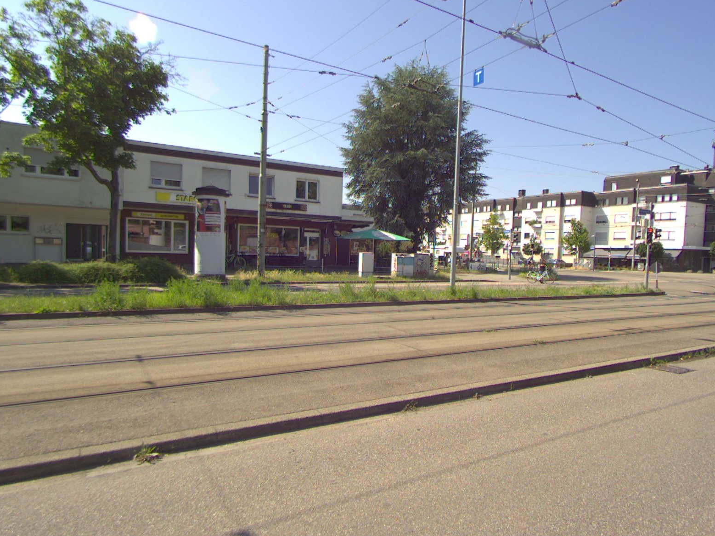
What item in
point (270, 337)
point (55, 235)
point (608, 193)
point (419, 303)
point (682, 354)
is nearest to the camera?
point (270, 337)

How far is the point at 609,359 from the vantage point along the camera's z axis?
6938 mm

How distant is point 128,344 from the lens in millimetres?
6627

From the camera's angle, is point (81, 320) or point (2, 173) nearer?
point (81, 320)

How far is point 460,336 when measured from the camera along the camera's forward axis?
27.4ft

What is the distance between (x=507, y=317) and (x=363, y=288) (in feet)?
14.2

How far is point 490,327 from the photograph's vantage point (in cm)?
929

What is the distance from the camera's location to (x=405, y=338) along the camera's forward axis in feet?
25.9

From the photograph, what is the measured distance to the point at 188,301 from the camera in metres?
10.3

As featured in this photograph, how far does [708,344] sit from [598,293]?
10115 millimetres

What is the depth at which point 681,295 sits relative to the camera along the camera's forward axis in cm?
1902

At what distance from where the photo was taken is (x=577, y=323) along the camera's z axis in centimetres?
1047

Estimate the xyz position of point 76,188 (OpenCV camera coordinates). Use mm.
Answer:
(-14833, -4009, 23425)

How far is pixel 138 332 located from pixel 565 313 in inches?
405

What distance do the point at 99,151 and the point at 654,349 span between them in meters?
18.5

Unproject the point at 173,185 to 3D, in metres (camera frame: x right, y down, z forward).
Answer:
(-10.73, -4.61, 26.07)

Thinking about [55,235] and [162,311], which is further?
[55,235]

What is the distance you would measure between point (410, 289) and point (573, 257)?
68186mm

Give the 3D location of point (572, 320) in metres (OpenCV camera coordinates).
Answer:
(5.09, 1.20, 10.82)

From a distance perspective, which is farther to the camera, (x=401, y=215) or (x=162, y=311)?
(x=401, y=215)

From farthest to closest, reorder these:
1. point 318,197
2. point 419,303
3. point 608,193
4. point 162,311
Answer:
point 608,193
point 318,197
point 419,303
point 162,311

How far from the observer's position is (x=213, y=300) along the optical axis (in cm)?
1056

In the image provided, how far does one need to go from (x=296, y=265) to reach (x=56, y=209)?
13.6 metres
